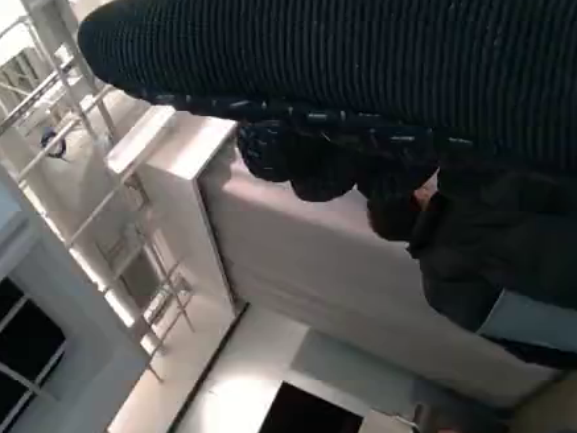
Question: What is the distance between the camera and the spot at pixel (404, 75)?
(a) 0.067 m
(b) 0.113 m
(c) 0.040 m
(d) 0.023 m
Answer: a

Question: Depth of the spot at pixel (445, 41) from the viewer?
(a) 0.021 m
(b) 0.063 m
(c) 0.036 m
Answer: b

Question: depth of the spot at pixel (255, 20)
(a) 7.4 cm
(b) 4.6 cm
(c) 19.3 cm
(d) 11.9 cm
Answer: a

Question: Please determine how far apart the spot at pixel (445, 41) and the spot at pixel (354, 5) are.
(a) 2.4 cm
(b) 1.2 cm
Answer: b

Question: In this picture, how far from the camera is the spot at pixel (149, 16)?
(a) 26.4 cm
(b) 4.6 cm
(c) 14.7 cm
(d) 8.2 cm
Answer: d

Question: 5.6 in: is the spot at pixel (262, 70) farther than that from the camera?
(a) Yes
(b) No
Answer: b

